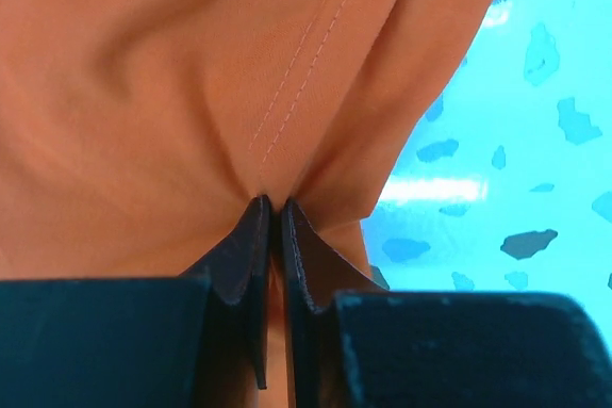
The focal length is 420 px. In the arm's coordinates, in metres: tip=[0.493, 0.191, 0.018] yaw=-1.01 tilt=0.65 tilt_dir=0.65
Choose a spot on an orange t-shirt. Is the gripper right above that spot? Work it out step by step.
Orange t-shirt: pixel (151, 62)
Spot straight below the gripper: (276, 209)
Gap right in the picture ≈ -0.041 m
Gap up in the picture ≈ 0.052 m
Picture right, in the arm's axes = (cos(yaw), sin(yaw)) = (cos(-1.01), sin(-1.01)) = (0.532, -0.847)
Picture up, in the arm's axes = (-sin(yaw), cos(yaw)) = (0.847, 0.532)
Move = gap right · picture right + gap up · picture up = -0.041 · (0.532, -0.847) + 0.052 · (0.847, 0.532) = (0.022, 0.062) m
Target = tip + move = (0.493, 0.191) + (0.022, 0.062) = (0.515, 0.253) m
Length of the move = √(0.022² + 0.062²) = 0.066 m
Lined up (within 0.02 m)? 0.066 ≥ 0.02, so no
